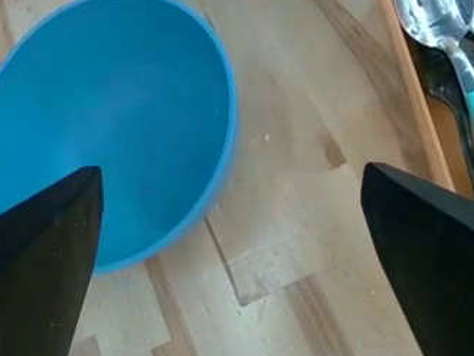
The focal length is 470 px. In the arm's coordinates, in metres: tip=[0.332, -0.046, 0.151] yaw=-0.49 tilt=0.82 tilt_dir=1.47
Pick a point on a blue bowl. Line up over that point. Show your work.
Blue bowl: pixel (110, 97)
Going straight down, the gripper lands at: (333, 250)
Offset right in the image: about -0.128 m
Offset up in the image: about 0.098 m
Image right, in the arm's axes = (cos(yaw), sin(yaw)) = (cos(-0.49), sin(-0.49)) = (0.882, -0.471)
Image up, in the arm's axes = (-sin(yaw), cos(yaw)) = (0.471, 0.882)
Move = offset right * image right + offset up * image up = -0.128 * (0.882, -0.471) + 0.098 * (0.471, 0.882) = (-0.067, 0.147) m
Goal = tip + move = (0.332, -0.046) + (-0.067, 0.147) = (0.265, 0.101) m
Length of the move = sqrt((-0.067)^2 + 0.147^2) = 0.162 m
Lined up to begin with (within 0.02 m)? 0.162 >= 0.02, so no
